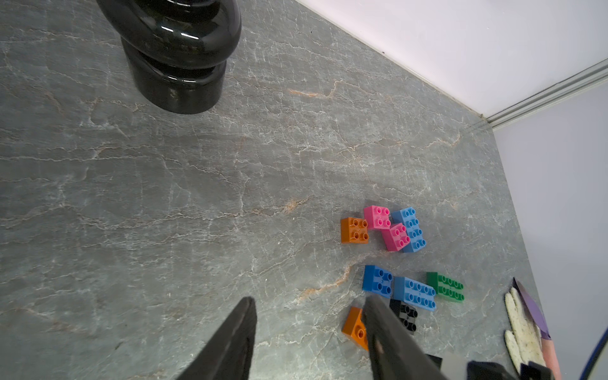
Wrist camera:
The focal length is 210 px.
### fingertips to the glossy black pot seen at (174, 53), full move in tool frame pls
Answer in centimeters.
Left 10.6 centimeters, up 10.1 centimeters, forward 13.5 centimeters.

